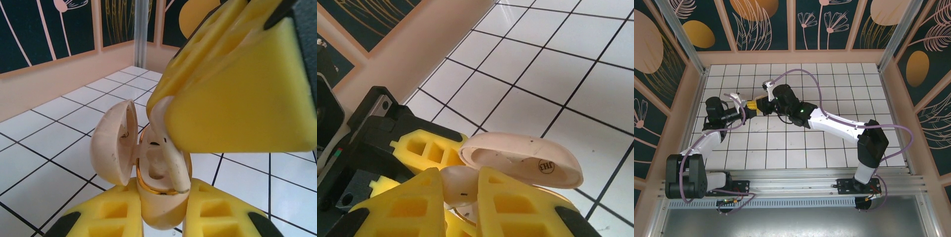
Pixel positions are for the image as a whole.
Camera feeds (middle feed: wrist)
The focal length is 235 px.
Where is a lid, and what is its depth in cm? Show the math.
Location: (520, 160)
Endpoints: (459, 149), (580, 168)
Apparent size = sqrt((580 - 459)**2 + (168 - 149)**2) = 122 px
Physical size ~ 5.1 cm
Distance from the camera = focal length * physical size / apparent size = 235 * 5.1 / 122 = 9.8 cm
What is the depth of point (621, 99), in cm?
33.3
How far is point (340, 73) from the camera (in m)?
0.509
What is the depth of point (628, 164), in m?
0.284
